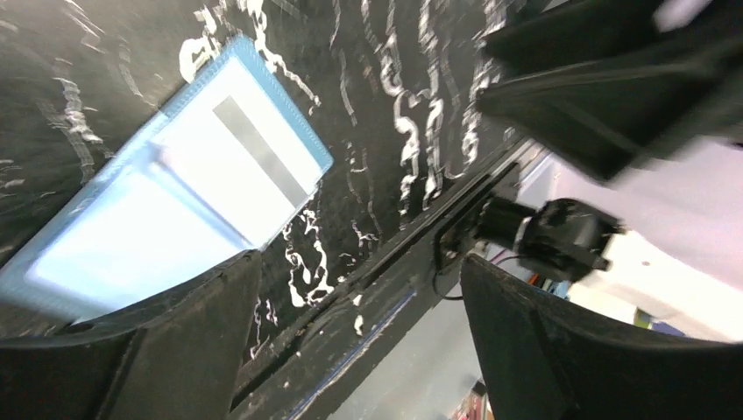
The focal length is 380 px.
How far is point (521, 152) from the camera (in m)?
0.553
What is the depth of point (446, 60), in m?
0.349
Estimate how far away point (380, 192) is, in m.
0.342
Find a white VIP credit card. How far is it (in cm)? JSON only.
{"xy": [205, 184], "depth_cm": 21.1}
